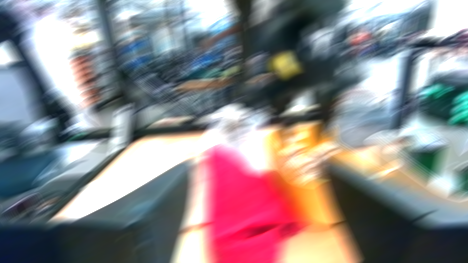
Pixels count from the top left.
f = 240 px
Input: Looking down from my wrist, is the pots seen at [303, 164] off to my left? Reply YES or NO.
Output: NO
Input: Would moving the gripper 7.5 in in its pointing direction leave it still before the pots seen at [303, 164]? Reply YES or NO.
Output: YES
